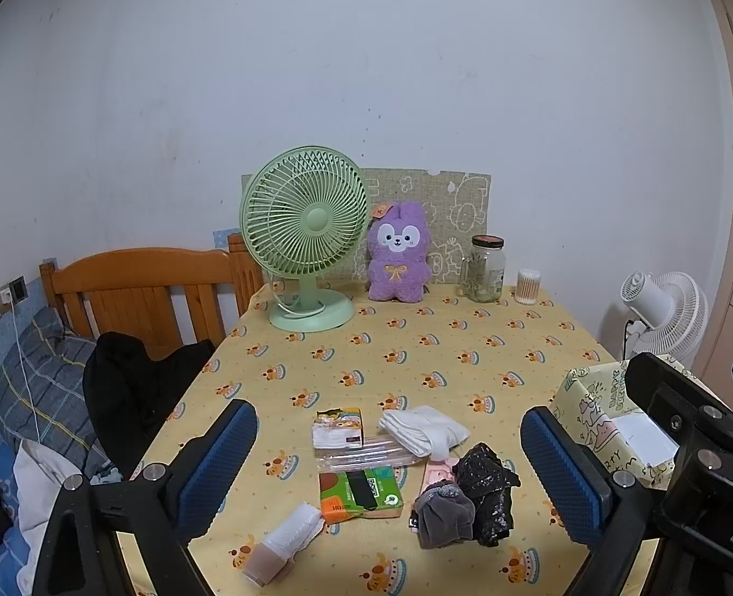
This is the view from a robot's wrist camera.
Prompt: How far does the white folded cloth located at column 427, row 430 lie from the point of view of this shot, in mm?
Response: Maybe 298 mm.

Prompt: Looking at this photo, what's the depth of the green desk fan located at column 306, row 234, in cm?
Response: Somewhere near 49.1 cm.

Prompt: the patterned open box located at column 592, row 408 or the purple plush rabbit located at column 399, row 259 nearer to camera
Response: Should be the patterned open box.

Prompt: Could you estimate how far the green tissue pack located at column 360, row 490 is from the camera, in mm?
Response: Maybe 262 mm.

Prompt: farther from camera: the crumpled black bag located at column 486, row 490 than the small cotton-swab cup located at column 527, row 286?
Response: no

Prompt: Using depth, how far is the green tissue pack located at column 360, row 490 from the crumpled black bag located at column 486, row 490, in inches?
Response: Looks like 4.5 in.

